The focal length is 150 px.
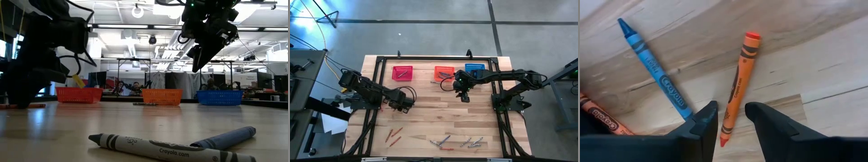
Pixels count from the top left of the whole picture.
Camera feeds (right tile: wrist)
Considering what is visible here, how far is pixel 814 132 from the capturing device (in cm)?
6.1

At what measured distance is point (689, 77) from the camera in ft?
0.305

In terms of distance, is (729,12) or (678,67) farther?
(678,67)

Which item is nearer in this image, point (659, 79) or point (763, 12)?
point (763, 12)

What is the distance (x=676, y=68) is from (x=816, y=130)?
0.317 ft

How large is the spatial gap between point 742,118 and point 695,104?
34 millimetres

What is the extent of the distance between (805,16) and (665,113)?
109mm

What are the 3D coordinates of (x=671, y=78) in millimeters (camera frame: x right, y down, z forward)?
(-36, -2, 96)

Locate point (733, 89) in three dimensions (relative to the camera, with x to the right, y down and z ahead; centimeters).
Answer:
(0.5, 0.4, 8.7)

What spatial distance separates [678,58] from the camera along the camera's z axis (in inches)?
3.48

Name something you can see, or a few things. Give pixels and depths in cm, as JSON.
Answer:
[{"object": "blue crayon", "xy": [653, 67], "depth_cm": 9.0}, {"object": "orange crayon", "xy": [738, 85], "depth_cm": 8.4}]

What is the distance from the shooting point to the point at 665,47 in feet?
0.285

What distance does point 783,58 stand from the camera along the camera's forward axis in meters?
0.076

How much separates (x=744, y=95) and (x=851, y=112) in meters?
0.061

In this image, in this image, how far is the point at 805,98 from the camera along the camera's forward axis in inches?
3.28

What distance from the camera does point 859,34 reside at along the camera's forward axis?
6.5cm

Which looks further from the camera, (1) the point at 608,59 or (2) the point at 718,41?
(1) the point at 608,59

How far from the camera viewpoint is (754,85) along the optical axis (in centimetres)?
8.6
